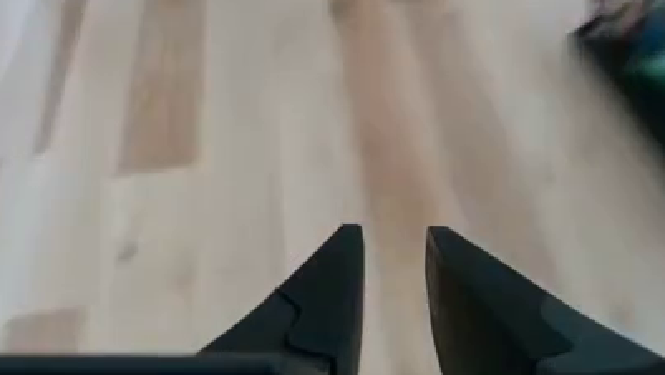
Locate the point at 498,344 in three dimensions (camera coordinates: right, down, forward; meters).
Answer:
(0.021, 0.020, 0.068)

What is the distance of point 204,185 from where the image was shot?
0.29 metres

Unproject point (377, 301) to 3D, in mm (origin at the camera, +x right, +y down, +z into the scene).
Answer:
(20, 51, 246)

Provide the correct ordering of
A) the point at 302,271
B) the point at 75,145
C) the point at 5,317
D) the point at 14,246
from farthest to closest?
the point at 75,145, the point at 14,246, the point at 5,317, the point at 302,271

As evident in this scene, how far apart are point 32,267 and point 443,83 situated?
242 mm

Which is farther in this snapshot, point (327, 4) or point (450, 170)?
point (327, 4)

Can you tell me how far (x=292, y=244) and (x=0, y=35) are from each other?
0.922 feet

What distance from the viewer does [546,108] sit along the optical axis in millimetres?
296

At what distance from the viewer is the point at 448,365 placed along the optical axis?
0.09 metres

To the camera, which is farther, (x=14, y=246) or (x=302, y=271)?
(x=14, y=246)

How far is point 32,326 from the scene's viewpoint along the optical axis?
0.26 meters

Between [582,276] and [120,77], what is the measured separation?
0.29m

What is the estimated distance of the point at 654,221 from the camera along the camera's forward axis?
0.25 m

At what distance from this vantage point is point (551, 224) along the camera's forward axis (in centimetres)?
25.8

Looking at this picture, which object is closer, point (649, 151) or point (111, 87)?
point (649, 151)

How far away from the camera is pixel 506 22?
1.104 ft

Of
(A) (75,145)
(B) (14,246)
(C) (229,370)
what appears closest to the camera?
(C) (229,370)

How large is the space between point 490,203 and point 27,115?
281mm

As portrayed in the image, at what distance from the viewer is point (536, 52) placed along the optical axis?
0.32 meters

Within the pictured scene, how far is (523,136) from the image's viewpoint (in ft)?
0.94

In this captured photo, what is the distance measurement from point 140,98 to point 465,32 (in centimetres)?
20.8

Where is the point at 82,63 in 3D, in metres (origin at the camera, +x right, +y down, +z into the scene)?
(-0.166, -0.082, 0.355)

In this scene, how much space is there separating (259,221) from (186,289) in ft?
0.16
